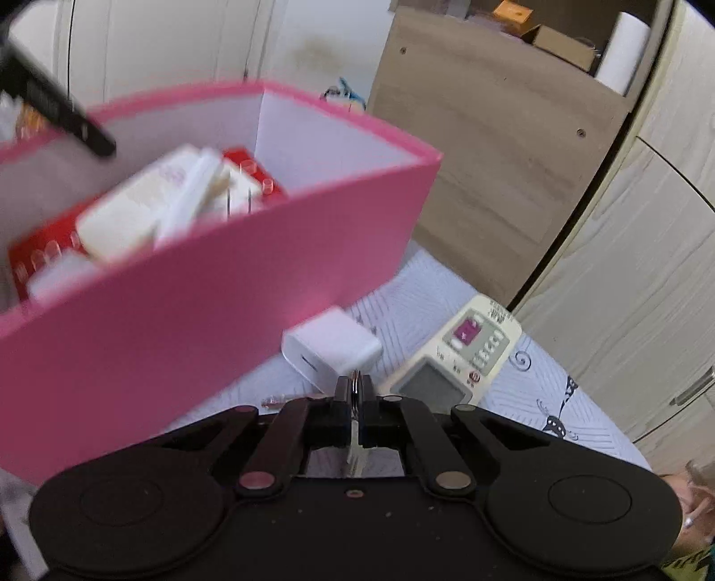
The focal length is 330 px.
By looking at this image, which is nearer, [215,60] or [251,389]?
[251,389]

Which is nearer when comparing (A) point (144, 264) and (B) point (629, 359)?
(A) point (144, 264)

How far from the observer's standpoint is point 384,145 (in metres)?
0.220

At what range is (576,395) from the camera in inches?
9.08

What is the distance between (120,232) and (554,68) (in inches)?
22.74

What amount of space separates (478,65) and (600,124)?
0.727 ft

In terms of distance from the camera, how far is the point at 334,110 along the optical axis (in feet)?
0.767

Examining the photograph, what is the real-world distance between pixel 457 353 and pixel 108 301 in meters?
0.198

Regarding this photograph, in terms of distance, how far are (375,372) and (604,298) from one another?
44.6 cm

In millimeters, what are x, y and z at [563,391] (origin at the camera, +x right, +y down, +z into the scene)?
(174, 66, 231)

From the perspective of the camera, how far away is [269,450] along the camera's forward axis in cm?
6.8

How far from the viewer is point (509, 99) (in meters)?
0.411

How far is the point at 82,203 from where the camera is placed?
0.198 meters

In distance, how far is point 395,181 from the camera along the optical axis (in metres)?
0.167

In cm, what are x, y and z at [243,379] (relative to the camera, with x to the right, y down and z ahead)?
(-6.2, 3.9, 18.0)

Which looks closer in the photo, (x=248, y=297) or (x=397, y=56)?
(x=248, y=297)

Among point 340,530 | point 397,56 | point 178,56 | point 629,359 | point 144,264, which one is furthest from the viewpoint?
point 178,56

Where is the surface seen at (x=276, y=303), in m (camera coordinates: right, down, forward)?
(-0.037, -0.004, 0.159)

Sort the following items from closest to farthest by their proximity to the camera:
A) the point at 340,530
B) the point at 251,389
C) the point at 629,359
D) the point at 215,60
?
the point at 340,530, the point at 251,389, the point at 629,359, the point at 215,60

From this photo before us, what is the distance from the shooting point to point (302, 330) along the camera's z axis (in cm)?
19.0

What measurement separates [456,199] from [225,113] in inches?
17.38

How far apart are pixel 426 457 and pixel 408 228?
186mm

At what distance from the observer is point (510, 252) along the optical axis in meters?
0.539
